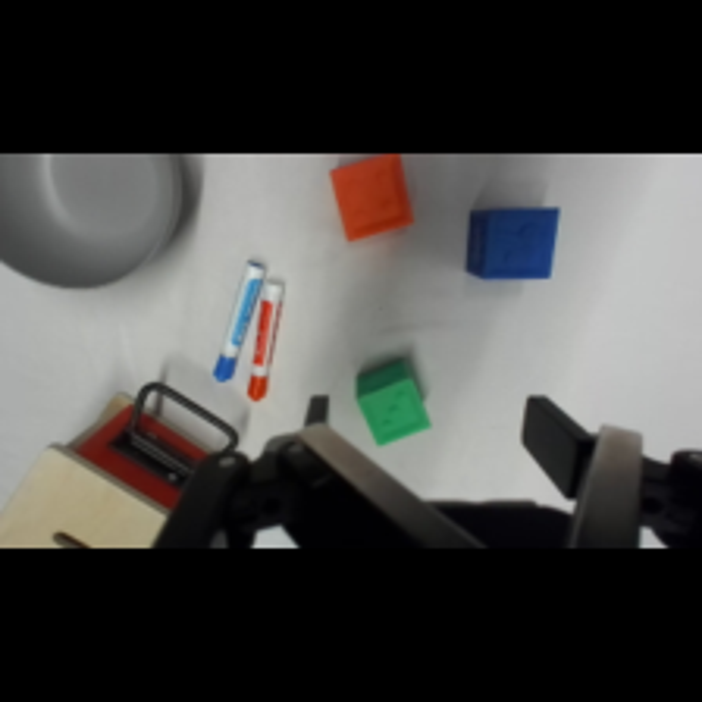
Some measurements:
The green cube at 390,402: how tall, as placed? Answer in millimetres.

51 mm

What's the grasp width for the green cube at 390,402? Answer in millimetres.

51 mm

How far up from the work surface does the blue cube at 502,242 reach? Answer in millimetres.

51 mm

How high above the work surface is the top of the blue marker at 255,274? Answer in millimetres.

16 mm

